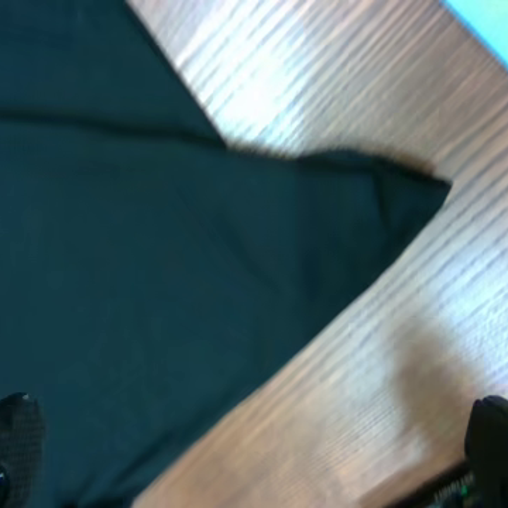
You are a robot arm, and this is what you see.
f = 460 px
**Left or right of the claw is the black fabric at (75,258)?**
To bring the tool in line with the black fabric at (75,258), nudge it left.

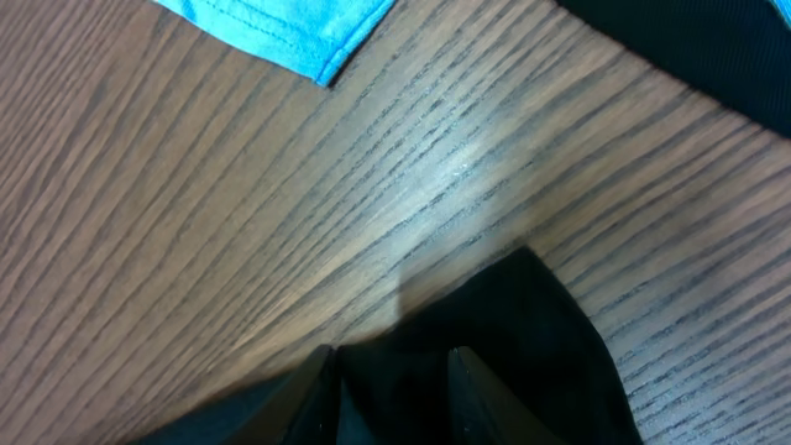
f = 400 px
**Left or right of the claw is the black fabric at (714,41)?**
To bring the tool in line with the black fabric at (714,41), nudge it right.

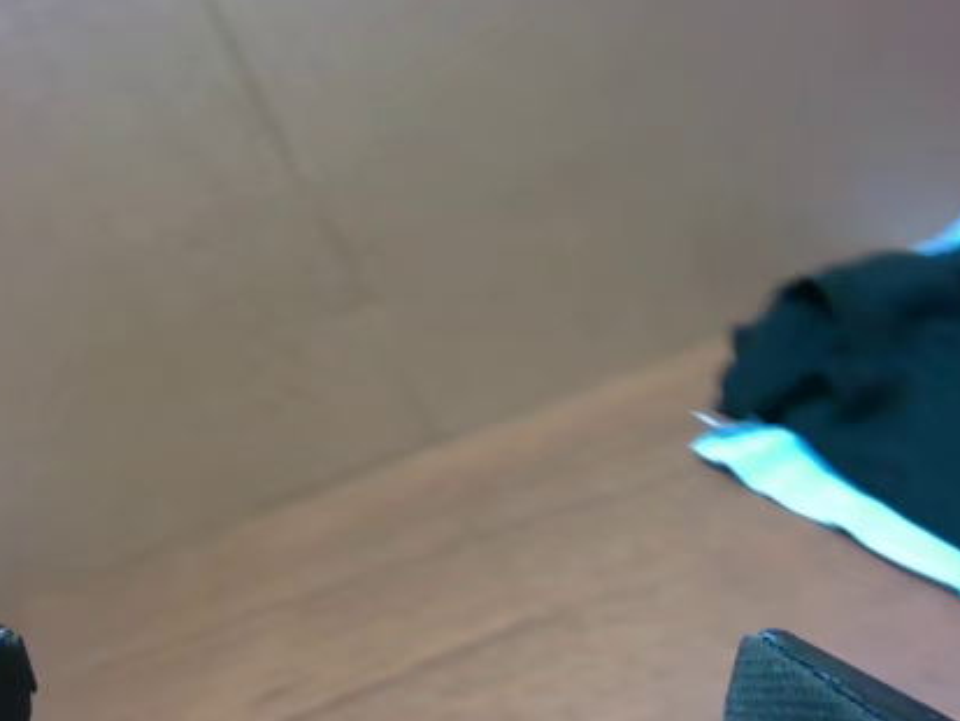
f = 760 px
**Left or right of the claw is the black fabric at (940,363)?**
To bring the tool in line with the black fabric at (940,363), nudge it right.

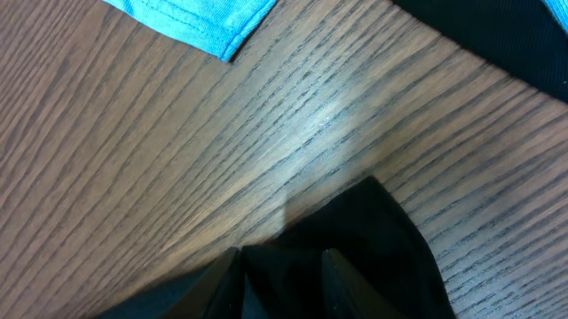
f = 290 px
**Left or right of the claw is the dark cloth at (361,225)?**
To bring the tool in line with the dark cloth at (361,225), nudge it right.

